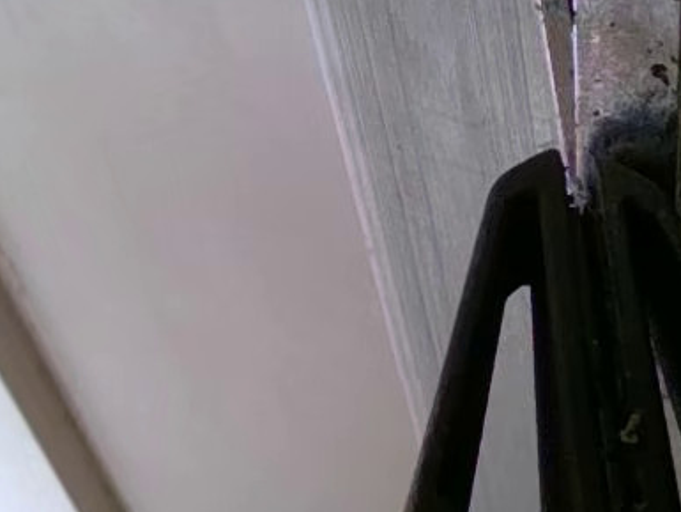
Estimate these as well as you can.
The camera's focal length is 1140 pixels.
Which is closer: the point at (x=282, y=496), the point at (x=149, y=491)?
Answer: Pretty sure it's the point at (x=282, y=496).
The point at (x=39, y=39) vs the point at (x=213, y=367): is the first one farther from the camera?
Answer: nope
Verify: the point at (x=381, y=436) has smaller depth from the camera than the point at (x=204, y=39).
Answer: nope
Camera-to-point at (x=335, y=282) range?
Answer: Depth: 58 centimetres.
